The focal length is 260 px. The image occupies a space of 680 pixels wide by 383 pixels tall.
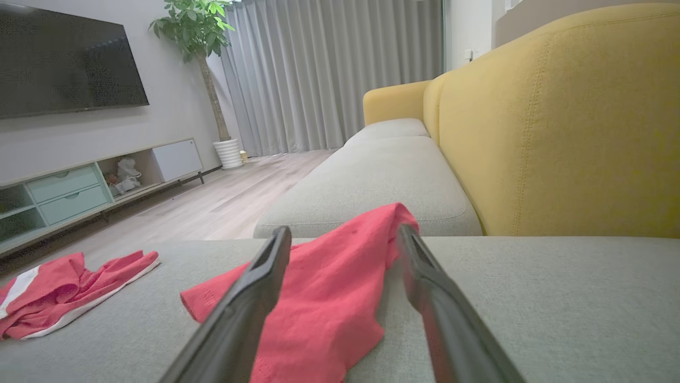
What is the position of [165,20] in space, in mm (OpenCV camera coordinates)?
(-1868, -2050, 2689)

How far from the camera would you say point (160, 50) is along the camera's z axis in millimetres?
2755

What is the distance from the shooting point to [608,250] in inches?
12.65

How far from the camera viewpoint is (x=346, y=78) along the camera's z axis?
3498mm

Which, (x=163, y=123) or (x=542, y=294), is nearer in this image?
(x=542, y=294)

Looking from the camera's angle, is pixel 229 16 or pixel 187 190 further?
pixel 229 16

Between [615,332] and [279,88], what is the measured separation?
4.153m

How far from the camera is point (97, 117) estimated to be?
2.163m

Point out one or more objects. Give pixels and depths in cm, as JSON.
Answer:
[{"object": "potted plant", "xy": [196, 32], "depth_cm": 285.8}]

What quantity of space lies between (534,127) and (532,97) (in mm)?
47

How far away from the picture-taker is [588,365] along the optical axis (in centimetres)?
18.5

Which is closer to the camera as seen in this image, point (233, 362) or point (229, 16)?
point (233, 362)

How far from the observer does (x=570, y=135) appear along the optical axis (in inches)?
15.43

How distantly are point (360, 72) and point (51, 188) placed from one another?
3.284m

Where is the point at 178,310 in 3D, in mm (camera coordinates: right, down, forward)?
(-200, 120, 317)

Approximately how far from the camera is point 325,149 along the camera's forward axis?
3892mm

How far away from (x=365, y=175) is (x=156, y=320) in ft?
2.045

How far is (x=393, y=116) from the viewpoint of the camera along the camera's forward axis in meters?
2.686
